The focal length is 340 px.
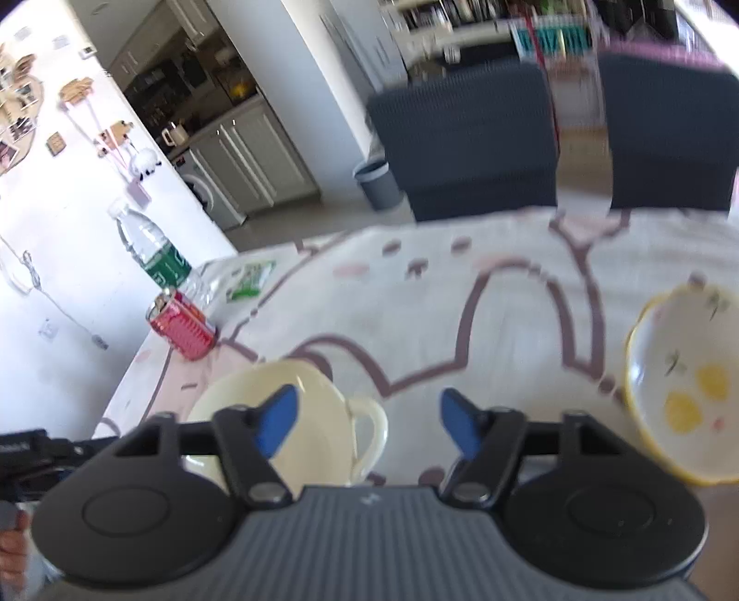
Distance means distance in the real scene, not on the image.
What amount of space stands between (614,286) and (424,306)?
0.607 feet

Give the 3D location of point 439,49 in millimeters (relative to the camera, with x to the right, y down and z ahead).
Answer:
(355, -1347, 1341)

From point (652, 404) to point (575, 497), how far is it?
0.212m

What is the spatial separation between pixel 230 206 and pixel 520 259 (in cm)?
279.6

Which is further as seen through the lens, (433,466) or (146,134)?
(146,134)

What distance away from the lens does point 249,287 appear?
0.487m

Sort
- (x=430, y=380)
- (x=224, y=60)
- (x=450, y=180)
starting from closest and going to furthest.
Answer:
(x=430, y=380)
(x=450, y=180)
(x=224, y=60)

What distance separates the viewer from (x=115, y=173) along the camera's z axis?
78.7 cm

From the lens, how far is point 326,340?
35.5cm

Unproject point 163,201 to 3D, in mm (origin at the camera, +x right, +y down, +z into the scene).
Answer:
(-682, -373, 952)

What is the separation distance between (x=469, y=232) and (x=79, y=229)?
1.026 m

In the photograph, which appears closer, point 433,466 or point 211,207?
point 433,466

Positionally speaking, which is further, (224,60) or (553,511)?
(224,60)

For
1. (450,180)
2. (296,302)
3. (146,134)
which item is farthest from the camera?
(146,134)

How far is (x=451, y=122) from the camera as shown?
61.6 centimetres

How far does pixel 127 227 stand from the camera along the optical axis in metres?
0.385

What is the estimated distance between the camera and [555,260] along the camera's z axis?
11.54 inches

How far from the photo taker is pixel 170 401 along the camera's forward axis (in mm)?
401

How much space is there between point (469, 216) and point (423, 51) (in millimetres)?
1258

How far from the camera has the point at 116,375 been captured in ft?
2.677

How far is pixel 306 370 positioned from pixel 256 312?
0.214 meters

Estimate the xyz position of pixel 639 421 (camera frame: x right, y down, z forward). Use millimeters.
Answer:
(157, 62, 146)

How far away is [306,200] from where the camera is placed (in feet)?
8.170
